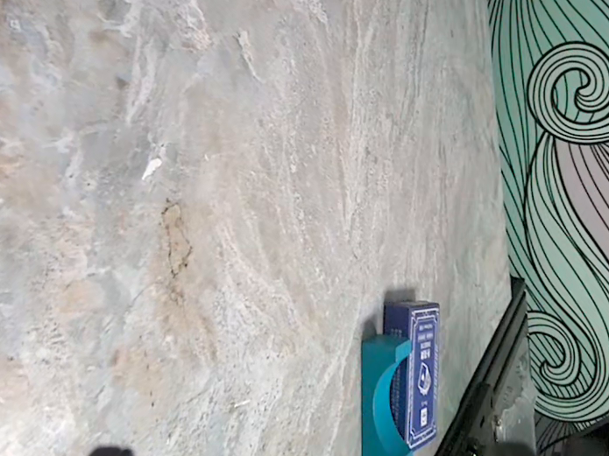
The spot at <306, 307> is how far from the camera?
around 13.2 inches
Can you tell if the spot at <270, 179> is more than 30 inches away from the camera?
no
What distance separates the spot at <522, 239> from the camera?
around 30.7 inches
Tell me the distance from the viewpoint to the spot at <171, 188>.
around 9.5 inches
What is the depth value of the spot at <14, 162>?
around 7.3 inches
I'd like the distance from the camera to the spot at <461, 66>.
around 22.3 inches
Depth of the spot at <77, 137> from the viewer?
around 8.0 inches
